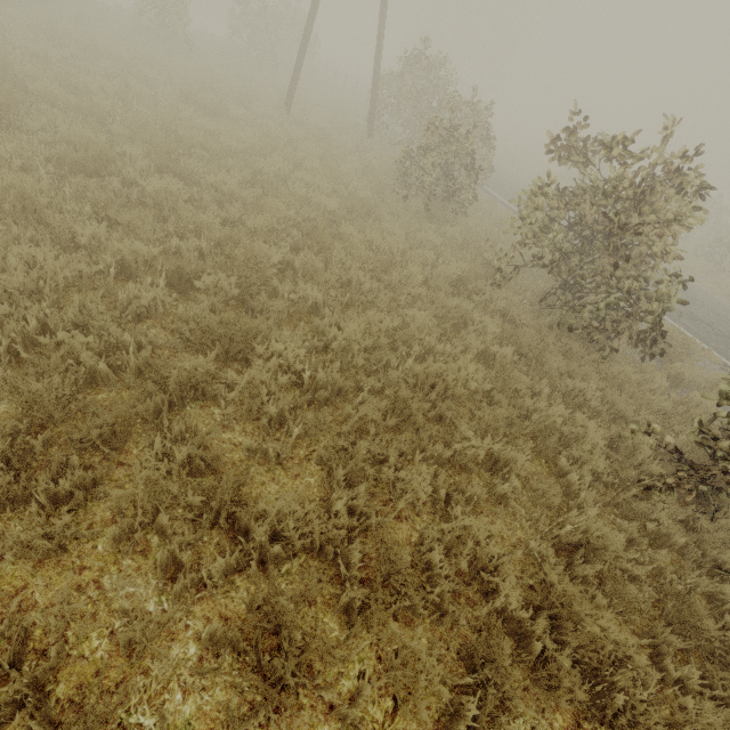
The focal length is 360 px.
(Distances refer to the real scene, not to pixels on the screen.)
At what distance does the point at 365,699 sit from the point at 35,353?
4158mm

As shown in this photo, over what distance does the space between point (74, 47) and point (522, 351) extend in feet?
46.8

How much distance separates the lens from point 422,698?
236cm

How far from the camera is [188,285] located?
4.68 meters

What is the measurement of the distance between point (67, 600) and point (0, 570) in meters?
0.48

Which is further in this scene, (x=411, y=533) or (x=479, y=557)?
(x=411, y=533)

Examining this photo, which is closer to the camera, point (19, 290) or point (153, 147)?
point (19, 290)

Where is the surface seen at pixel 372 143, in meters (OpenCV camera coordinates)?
(0.29, -8.58, 14.12)

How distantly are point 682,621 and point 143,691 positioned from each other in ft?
14.6

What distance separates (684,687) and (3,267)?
7657 millimetres

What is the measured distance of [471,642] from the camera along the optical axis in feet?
8.75

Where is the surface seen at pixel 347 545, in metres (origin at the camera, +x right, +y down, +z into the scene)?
(-0.15, 1.54, 3.10)

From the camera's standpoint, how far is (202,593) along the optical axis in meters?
2.60

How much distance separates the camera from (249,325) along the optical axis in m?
4.07

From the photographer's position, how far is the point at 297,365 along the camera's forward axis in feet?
13.1

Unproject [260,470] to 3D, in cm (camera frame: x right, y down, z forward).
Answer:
(-98, 99, 343)

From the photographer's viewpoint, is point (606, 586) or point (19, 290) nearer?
point (606, 586)

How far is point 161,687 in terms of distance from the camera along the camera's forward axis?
2.21m

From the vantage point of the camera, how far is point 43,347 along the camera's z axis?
3648 millimetres

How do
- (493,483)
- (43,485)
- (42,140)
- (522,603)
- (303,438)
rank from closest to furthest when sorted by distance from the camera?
(43,485) → (522,603) → (303,438) → (493,483) → (42,140)

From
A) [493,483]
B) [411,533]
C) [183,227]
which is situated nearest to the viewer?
[411,533]

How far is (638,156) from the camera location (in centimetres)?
538
